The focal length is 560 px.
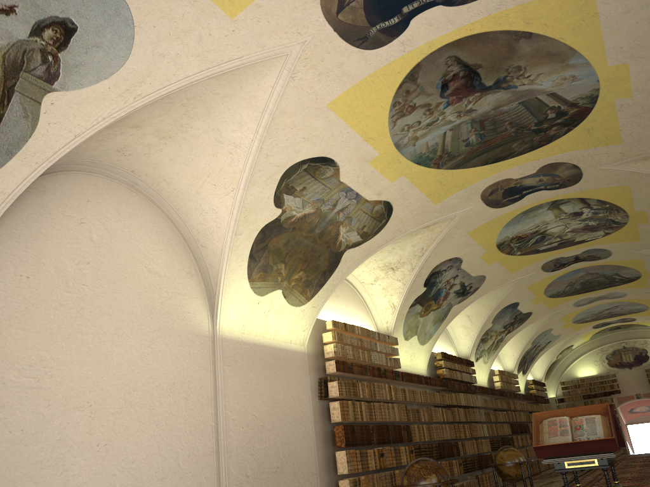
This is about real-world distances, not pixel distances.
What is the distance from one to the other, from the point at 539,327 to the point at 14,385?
26.4 m

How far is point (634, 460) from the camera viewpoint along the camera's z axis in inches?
1058

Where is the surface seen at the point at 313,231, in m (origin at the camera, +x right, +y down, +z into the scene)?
(-0.25, -0.51, 12.10)

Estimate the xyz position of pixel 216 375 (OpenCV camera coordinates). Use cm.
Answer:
(-202, 226, 1049)

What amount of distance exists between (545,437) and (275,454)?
16.9ft

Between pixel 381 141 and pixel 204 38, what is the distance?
14.3 ft

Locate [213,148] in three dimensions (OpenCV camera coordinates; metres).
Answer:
(-1.90, -1.81, 9.59)

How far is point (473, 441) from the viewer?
20.5 m

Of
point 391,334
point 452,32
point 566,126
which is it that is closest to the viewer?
point 452,32

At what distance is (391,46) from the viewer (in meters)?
8.72

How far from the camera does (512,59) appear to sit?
9343mm

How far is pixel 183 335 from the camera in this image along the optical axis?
397 inches

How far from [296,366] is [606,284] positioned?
17474 mm

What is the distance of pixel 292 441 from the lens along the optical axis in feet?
39.1

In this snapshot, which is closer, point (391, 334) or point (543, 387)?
point (391, 334)

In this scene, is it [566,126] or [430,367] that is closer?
[566,126]

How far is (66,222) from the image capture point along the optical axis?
8574 millimetres

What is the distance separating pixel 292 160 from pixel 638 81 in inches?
241

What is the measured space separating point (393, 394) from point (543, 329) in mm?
16842

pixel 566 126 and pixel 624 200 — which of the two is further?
pixel 624 200

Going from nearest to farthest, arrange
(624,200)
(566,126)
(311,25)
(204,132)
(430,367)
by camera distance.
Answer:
(311,25) < (204,132) < (566,126) < (624,200) < (430,367)

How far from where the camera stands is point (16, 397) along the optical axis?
719 cm

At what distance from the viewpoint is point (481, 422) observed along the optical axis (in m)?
22.7
